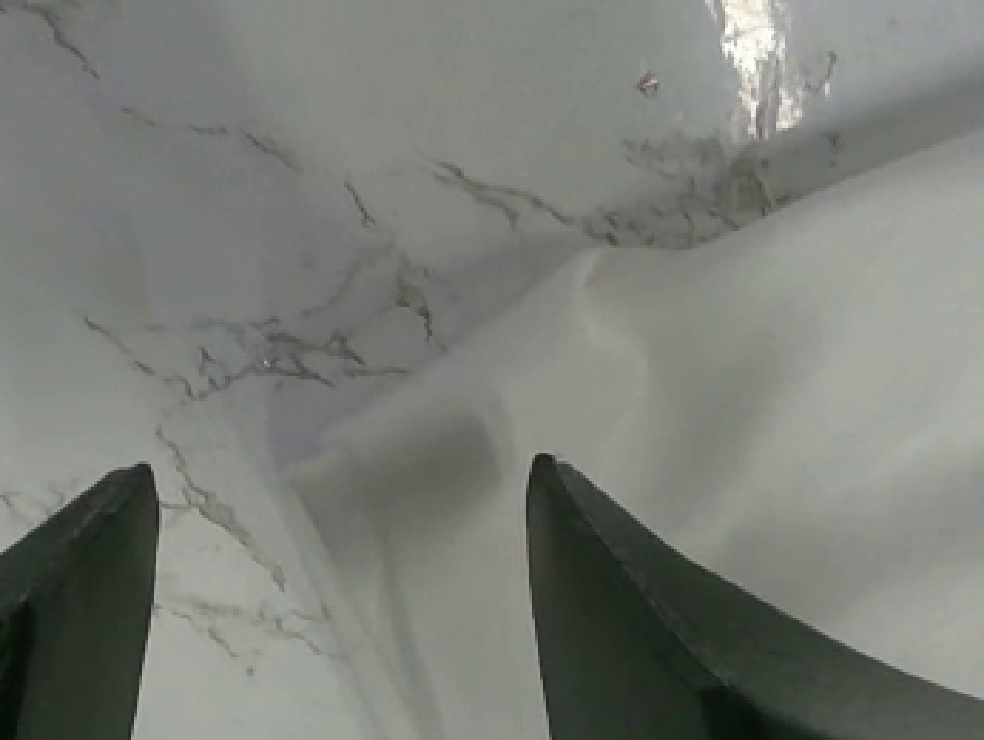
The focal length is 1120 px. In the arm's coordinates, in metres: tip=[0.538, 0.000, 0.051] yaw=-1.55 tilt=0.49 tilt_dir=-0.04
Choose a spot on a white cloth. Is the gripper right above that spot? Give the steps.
White cloth: pixel (931, 408)
Spot straight below the gripper: (331, 384)
Offset right in the image ≈ 0.103 m
Offset up in the image ≈ -0.008 m
Image right, in the arm's axes = (cos(yaw), sin(yaw)) = (cos(-1.55), sin(-1.55)) = (0.021, -1.000)
Image up, in the arm's axes = (-sin(yaw), cos(yaw)) = (1.000, 0.021)
Move = offset right * image right + offset up * image up = 0.103 * (0.021, -1.000) + (-0.008) * (1.000, 0.021) = (-0.006, -0.103) m
New position = tip + move = (0.538, 0.000) + (-0.006, -0.103) = (0.532, -0.103) m
Distance to move = sqrt((-0.006)^2 + (-0.103)^2) = 0.103 m
Lined up (within 0.02 m)? 0.103 >= 0.02, so no
